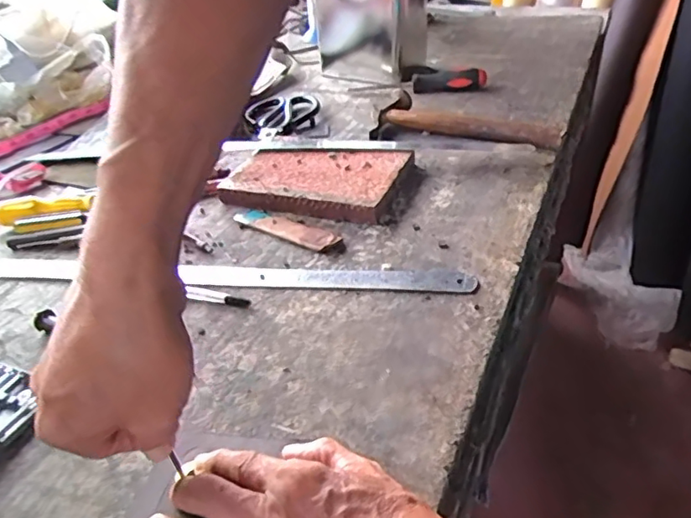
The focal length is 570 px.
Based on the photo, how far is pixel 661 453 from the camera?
1.241m

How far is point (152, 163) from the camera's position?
236 millimetres

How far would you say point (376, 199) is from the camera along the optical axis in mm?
565

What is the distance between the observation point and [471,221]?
552 millimetres

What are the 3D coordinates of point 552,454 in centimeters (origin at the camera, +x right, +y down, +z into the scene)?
(47.1, 44.7, 130.4)

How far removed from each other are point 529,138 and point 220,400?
1.536ft

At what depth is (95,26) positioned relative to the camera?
111.0 cm

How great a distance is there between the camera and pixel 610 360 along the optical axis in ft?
5.015

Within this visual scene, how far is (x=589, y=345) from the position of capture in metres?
1.548

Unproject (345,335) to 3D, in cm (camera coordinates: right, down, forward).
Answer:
(0.0, 5.9, 44.0)

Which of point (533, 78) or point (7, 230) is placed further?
point (533, 78)

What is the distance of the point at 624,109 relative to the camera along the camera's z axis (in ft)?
5.463

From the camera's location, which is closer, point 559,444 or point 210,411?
point 210,411

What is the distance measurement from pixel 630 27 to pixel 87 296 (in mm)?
1785

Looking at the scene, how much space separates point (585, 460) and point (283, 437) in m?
1.124

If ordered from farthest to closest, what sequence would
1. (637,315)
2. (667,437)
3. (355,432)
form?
(637,315)
(667,437)
(355,432)

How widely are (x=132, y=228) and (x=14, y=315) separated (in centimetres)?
33.9

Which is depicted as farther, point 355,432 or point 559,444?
point 559,444

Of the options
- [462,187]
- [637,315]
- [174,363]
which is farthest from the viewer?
[637,315]

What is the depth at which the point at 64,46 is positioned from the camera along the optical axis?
88.9 cm

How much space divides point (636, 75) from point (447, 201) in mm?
1354

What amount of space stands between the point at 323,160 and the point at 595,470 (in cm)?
101.2

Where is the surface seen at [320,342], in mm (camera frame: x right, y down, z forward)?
(-19, 64, 437)
